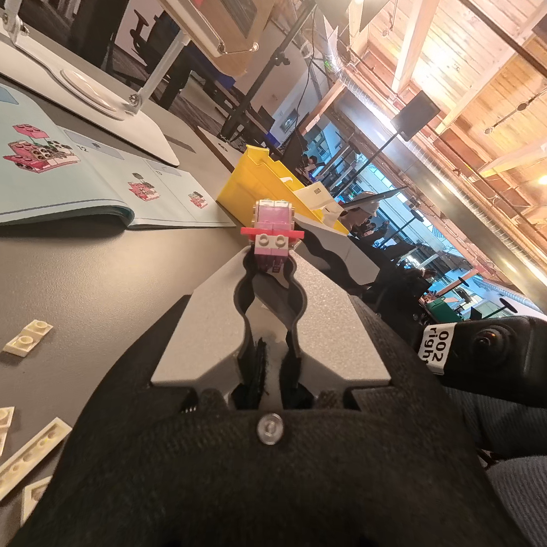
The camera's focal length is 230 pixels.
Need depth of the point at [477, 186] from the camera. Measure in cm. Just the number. 475.3
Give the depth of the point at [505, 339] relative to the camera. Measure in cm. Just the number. 12.7
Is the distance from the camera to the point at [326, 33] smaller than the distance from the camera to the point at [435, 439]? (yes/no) no
